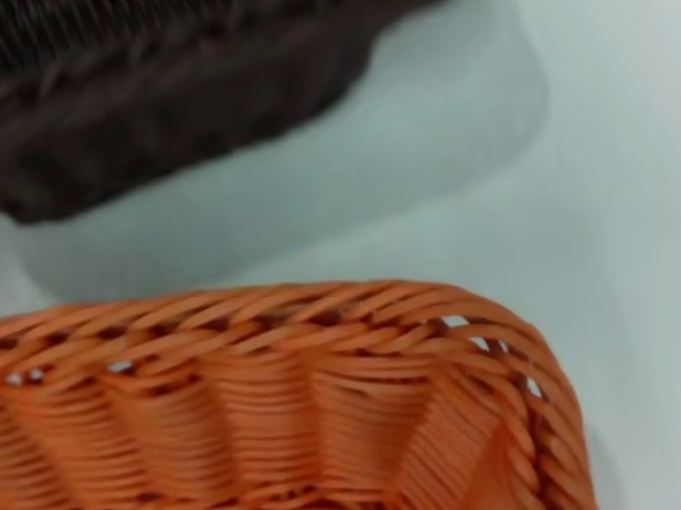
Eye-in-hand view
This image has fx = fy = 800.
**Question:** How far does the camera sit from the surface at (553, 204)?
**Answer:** 28.4 centimetres

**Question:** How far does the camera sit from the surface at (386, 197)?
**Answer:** 28.8 centimetres

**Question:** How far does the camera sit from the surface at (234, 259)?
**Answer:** 28.5 centimetres

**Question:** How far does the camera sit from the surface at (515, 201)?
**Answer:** 28.5 centimetres

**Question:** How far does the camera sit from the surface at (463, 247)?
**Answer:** 28.1 centimetres

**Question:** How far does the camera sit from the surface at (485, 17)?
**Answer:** 30.3 centimetres

